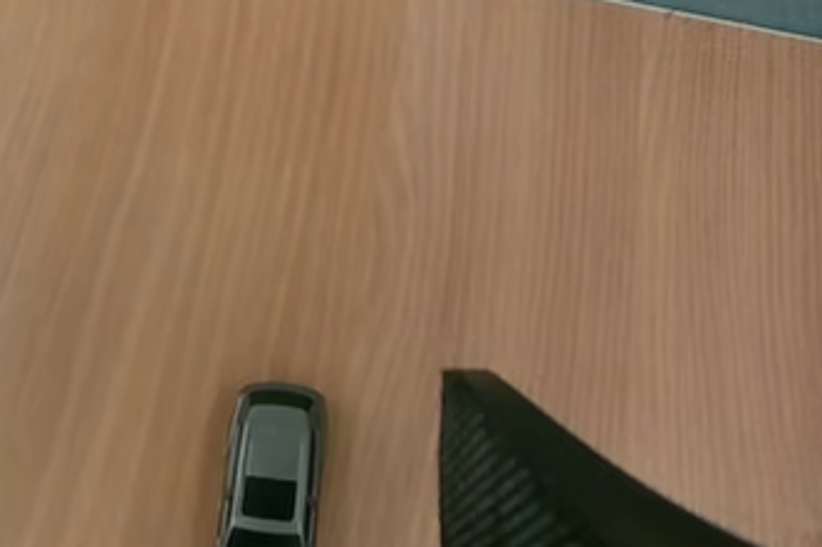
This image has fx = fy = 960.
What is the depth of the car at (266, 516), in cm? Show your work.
Real size ≈ 2.4 cm
Edge pixels: (221, 512), (315, 522)
Size in pixels = √((315 − 221)² + (522 − 512)²) = 95 px
Distance from the camera = focal length × real size / size in pixels = 960 × 2.4 / 95 = 24.3 cm
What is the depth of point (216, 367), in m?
0.28
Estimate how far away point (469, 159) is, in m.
0.31
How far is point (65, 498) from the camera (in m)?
0.26
